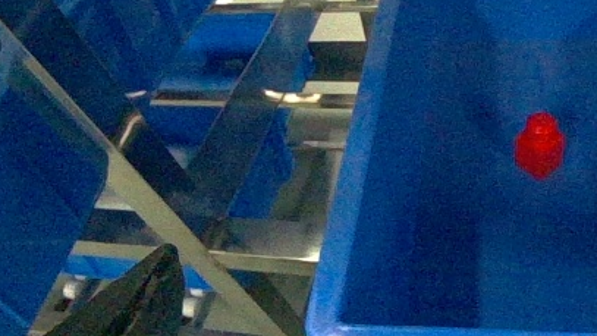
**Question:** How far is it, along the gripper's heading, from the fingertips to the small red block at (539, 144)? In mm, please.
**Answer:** Around 366 mm to go.

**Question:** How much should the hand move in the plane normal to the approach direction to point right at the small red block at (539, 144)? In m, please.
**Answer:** Move 0.13 m to the right and 0.20 m down.

